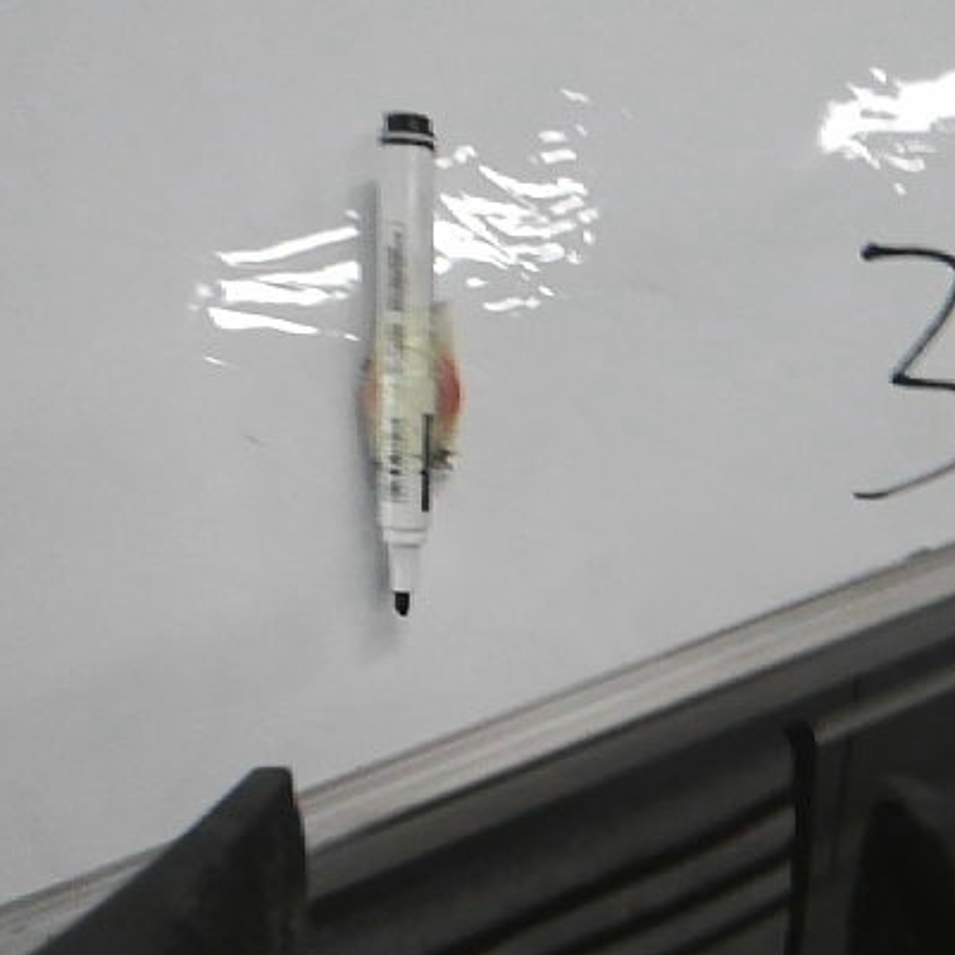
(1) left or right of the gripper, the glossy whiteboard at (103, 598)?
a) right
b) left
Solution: b) left
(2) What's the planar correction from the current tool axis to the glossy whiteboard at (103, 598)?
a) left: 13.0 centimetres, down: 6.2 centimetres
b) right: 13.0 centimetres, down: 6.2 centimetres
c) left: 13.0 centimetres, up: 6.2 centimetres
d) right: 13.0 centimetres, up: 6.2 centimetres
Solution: a) left: 13.0 centimetres, down: 6.2 centimetres
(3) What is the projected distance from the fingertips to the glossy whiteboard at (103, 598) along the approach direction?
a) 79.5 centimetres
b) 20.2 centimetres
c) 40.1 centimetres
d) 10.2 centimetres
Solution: b) 20.2 centimetres
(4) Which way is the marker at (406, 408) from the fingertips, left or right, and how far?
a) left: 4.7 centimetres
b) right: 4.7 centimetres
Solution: a) left: 4.7 centimetres
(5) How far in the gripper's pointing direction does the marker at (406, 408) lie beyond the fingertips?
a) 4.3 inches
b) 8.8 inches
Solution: b) 8.8 inches
